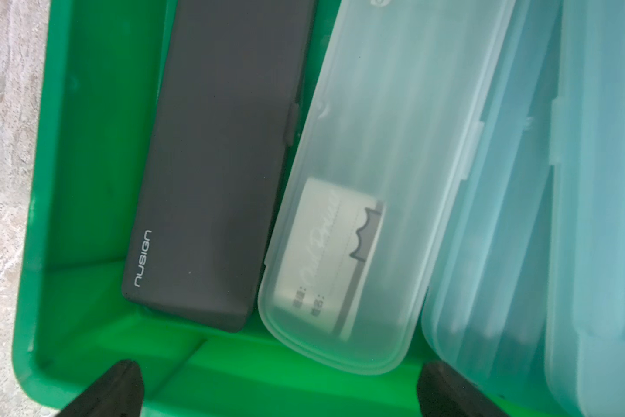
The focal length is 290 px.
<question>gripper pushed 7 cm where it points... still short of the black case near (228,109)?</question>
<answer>Yes</answer>
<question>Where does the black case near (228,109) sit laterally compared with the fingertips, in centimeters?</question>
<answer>Best guess: 2.6 cm left.</answer>
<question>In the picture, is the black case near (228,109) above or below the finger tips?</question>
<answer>In the picture, the black case near (228,109) is above the finger tips.</answer>
